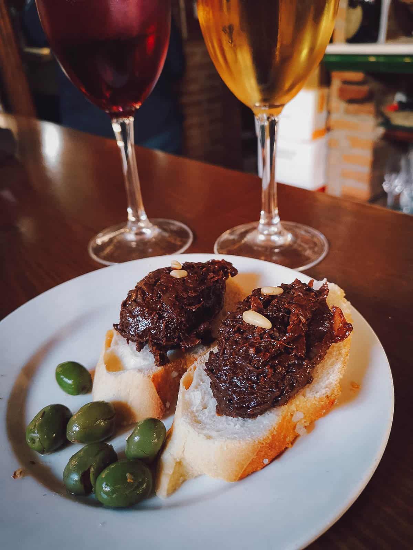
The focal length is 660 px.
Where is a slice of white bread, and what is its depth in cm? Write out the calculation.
Position in the image: (243, 435)
Edge pixels: (157, 474), (349, 351)
Apparent size = sqrt((349 - 157)^2 + (474 - 351)^2) = 228 px
Actual size: about 9.1 cm
Distance = focal length * actual size / apparent size = 660 * 9.1 / 228 = 26.3 cm
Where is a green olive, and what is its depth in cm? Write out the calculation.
Position in the image: (123, 484)
Edge pixels: (95, 494), (151, 473)
Apparent size = sqrt((151 - 95)^2 + (494 - 473)^2) = 60 px
Actual size: about 2.2 cm
Distance = focal length * actual size / apparent size = 660 * 2.2 / 60 = 24.2 cm
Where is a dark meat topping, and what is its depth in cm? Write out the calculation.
Position in the image: (273, 349)
Edge pixels: (217, 403), (327, 294)
Apparent size = sqrt((327 - 217)^2 + (403 - 294)^2) = 155 px
Actual size: about 6.2 cm
Distance = focal length * actual size / apparent size = 660 * 6.2 / 155 = 26.4 cm
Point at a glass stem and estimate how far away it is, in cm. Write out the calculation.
Position in the image: (269, 183)
Edge pixels: (264, 113), (273, 241)
Apparent size = sqrt((273 - 264)^2 + (241 - 113)^2) = 128 px
Actual size: about 7.4 cm
Distance = focal length * actual size / apparent size = 660 * 7.4 / 128 = 38.2 cm
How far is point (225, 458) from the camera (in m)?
0.248
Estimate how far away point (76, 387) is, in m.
0.295
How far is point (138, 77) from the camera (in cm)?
37.2
